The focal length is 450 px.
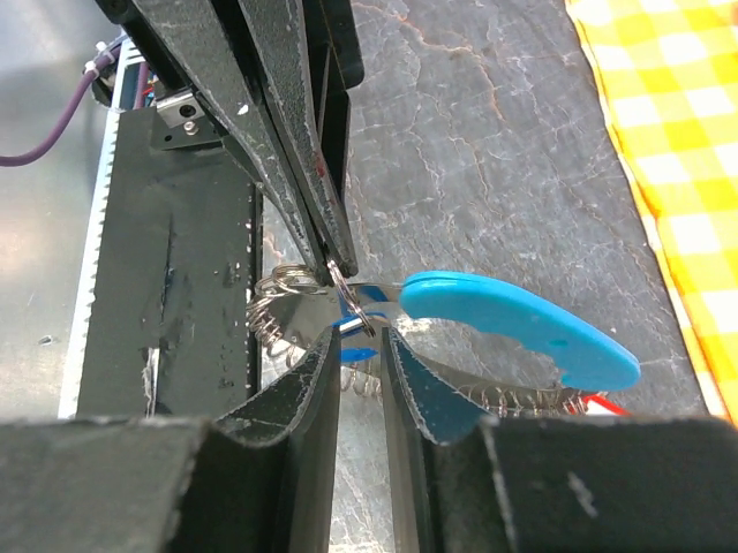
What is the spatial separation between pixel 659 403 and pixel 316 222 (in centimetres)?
23.2

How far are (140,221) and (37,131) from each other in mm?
151

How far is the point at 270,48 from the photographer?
0.373ft

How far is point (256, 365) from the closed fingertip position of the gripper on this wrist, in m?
0.159

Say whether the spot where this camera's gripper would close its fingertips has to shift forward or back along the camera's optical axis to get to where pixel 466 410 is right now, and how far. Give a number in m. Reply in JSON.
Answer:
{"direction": "back", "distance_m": 0.065}

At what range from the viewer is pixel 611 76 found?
0.327 meters

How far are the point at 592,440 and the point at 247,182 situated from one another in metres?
0.332

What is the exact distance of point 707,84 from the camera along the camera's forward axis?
1.040 ft

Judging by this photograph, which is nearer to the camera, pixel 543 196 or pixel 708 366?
pixel 708 366

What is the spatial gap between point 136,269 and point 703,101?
416 millimetres

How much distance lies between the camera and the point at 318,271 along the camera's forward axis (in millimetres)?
131

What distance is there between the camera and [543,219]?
299mm

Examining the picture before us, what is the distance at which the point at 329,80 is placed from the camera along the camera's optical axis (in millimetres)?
159

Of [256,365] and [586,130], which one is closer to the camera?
[256,365]

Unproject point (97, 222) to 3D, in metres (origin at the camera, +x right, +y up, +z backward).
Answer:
(-0.204, 0.042, -0.339)

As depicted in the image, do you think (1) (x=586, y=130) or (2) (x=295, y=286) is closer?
(2) (x=295, y=286)

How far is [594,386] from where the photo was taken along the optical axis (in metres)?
0.184

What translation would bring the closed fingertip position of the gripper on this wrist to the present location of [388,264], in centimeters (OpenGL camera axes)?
(1.6, 3.0, -15.2)

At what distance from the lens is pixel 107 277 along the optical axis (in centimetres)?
32.0

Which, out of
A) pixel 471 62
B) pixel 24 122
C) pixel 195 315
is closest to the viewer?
pixel 195 315

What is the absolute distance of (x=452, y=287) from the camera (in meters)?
0.138

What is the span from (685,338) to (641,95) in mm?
177

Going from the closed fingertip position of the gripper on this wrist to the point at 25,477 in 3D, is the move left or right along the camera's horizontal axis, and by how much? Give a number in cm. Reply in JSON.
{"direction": "left", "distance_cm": 2.2}

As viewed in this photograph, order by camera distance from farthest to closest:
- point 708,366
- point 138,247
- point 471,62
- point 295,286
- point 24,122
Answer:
point 24,122 > point 471,62 > point 138,247 > point 708,366 > point 295,286

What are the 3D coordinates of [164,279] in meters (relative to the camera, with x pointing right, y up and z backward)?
(-0.141, -0.001, -0.314)

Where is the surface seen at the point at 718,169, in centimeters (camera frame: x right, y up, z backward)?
(23.0, 7.0, -29.1)

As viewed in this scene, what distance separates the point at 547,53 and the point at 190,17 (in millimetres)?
323
